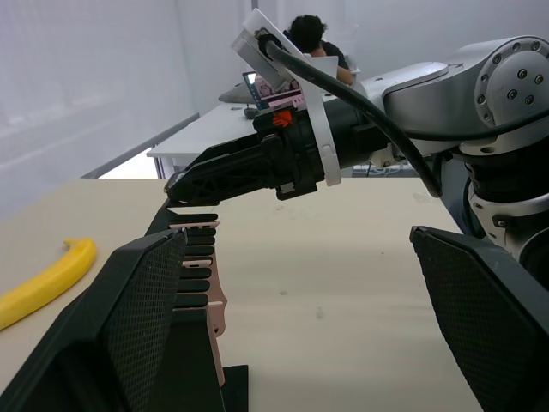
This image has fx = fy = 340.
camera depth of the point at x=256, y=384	30 cm
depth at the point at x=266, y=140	20 cm
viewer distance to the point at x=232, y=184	21 cm
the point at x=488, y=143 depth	22 cm
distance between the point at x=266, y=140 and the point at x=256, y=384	22 cm
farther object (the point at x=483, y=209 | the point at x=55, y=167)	the point at x=55, y=167
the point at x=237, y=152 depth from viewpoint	22 cm
